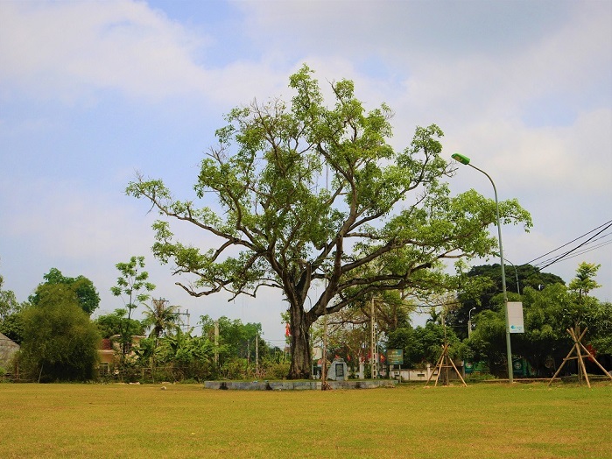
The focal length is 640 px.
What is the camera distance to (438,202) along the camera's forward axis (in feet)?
95.2

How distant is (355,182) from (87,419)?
17.9m

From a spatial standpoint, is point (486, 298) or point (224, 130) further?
point (486, 298)

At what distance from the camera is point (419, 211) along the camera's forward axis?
2861 centimetres

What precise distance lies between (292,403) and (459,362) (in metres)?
27.4

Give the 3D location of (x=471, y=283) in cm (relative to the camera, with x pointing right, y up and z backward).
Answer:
(749, -244, -2910)

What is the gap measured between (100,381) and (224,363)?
7.35 m

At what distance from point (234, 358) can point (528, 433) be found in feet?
111

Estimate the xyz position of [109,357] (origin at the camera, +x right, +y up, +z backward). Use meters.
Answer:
(-16.18, -10.58, -53.02)

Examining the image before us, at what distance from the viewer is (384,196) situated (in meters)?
27.2

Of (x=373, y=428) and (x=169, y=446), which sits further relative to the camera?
(x=373, y=428)

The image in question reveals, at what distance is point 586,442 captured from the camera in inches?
310

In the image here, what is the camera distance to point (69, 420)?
37.8ft

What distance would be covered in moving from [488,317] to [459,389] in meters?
16.0

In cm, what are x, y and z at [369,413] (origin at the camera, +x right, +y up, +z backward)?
(126, -363, -1267)

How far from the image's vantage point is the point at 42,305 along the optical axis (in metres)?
36.0

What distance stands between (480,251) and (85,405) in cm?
1760

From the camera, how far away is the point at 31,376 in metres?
35.2

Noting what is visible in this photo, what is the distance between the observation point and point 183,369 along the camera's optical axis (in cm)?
3700

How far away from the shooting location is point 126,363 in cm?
3821

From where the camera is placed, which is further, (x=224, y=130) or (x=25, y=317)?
(x=25, y=317)

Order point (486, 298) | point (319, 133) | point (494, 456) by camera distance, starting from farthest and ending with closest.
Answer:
point (486, 298) → point (319, 133) → point (494, 456)

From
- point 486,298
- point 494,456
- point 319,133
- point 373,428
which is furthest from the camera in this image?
point 486,298
